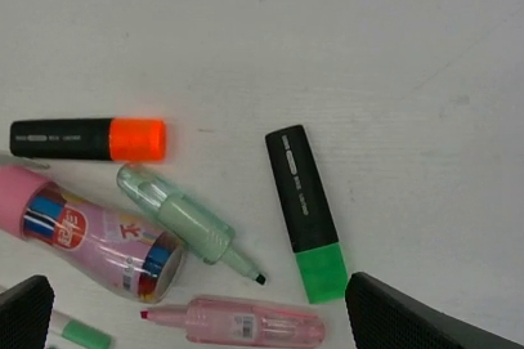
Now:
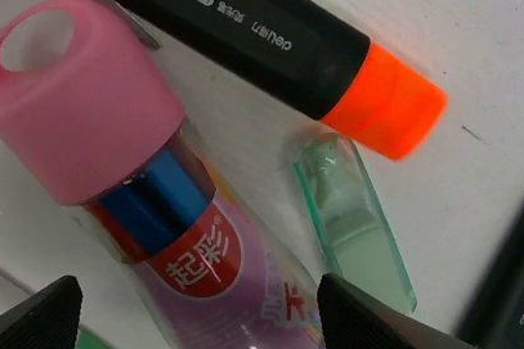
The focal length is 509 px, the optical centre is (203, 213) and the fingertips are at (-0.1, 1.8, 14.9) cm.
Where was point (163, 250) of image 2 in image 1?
[53, 234]
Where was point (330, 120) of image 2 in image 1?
[113, 158]
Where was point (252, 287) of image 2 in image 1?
[96, 231]
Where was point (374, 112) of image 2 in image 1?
[127, 145]
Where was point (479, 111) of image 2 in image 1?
[202, 119]
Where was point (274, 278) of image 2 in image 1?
[111, 224]
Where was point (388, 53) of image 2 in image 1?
[121, 119]
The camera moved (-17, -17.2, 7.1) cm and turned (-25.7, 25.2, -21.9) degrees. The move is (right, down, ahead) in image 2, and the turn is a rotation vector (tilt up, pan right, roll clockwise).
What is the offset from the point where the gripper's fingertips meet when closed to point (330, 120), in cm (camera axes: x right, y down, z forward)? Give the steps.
Match in image 1: (113, 158)
Lens distortion: small
Without the rotation = (113, 158) rotated by (25.7, -25.2, 21.9) degrees = (-106, -247)
Disparity in x = -106 − 330 = -436 px
Pixels from centre = -106 − 203 = -309 px
Depth = (focal length × move right − pixels from centre × move ahead) ÷ disparity = (509 × (-17) − (-309) × 7.1) ÷ (-436) = (-8653 − (-2193.9)) ÷ (-436) = -6459.1 ÷ (-436) = 14.8 cm
Right of the camera = (x − centre x) × depth ÷ focal length = (330 − 203) × 14.8 ÷ 509 = 3.7 cm
Down from the camera = (y − centre y) × depth ÷ focal length = (120 − 213) × 14.8 ÷ 509 = -2.7 cm
Offset = (right, down, depth) − fingertips = (3.7, -2.7, 14.8) − (-0.1, 1.8, 14.9) = (3.8, -4.5, -0.1) cm
Between the fingers? no
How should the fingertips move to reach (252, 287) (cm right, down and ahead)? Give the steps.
Match in image 1: (96, 231)
Lens distortion: small
Without the rotation = (96, 231) rotated by (25.7, -25.2, 21.9) degrees = (-158, -149)
Disparity in y = -149 − 287 = -436 px
Pixels from centre = -149 − 213 = -362 px
Depth = (focal length × move down − pixels from centre × move ahead) ÷ disparity = (509 × (-17.2) − (-362) × 7.1) ÷ (-436) = (-8754.8 − (-2570.2)) ÷ (-436) = -6184.6 ÷ (-436) = 14.2 cm
Right of the camera = (x − centre x) × depth ÷ focal length = (252 − 203) × 14.2 ÷ 509 = 1.4 cm
Down from the camera = (y − centre y) × depth ÷ focal length = (287 − 213) × 14.2 ÷ 509 = 2.1 cm
Offset = (right, down, depth) − fingertips = (1.4, 2.1, 14.2) − (-0.1, 1.8, 14.9) = (1.5, 0.3, -0.7) cm
Between the fingers? yes
